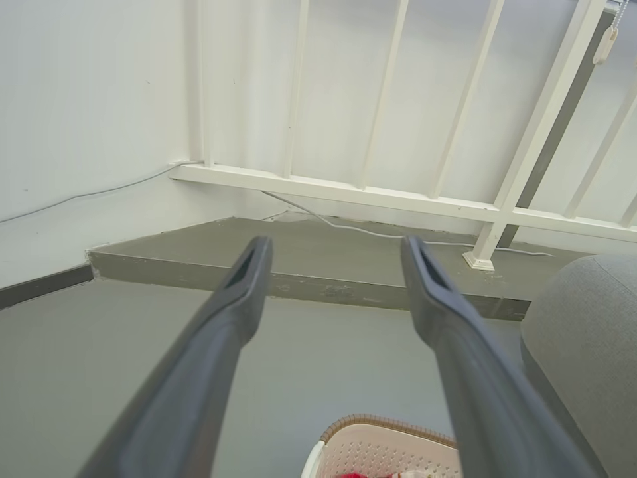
Report the depth value at point 389,382. Measure in inches. A rough figure will do. Reply in plain English.
Looking through the camera, point 389,382 is about 26 inches away.
Report the depth value at point 431,72. Measure in inches. A rough figure will do. Reply in plain English.
Looking through the camera, point 431,72 is about 33 inches away.
Report the depth value at point 290,113. Measure in inches. A rough figure will do. Reply in plain English.
Looking through the camera, point 290,113 is about 28 inches away.
